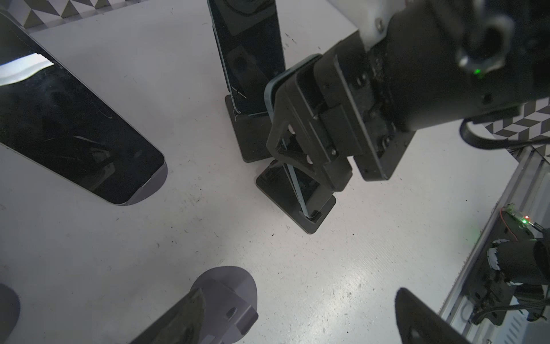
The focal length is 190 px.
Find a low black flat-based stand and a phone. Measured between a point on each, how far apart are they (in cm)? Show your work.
Low black flat-based stand: pixel (251, 147), depth ≈ 30.2 cm
Phone: pixel (245, 20), depth ≈ 21.5 cm
Offset across the image ≈ 11.8 cm
Depth offset = 30.2 - 21.5 = 8.7 cm
Straight-line distance = √(offset across the image² + depth offset²) = √(11.8² + 8.7²) = 14.7 cm
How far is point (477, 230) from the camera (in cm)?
35.5
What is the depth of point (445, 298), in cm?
30.4
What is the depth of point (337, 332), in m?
0.26
